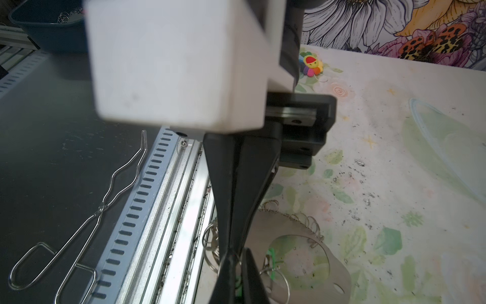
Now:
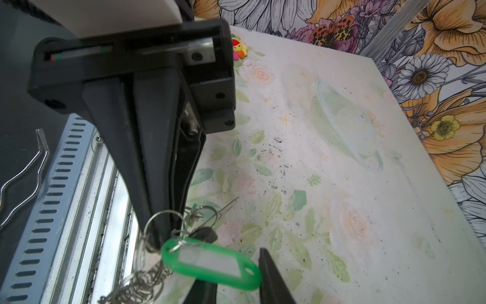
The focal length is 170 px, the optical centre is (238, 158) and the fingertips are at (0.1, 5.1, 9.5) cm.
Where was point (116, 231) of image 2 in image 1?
[188, 232]
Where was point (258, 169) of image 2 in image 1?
[334, 193]
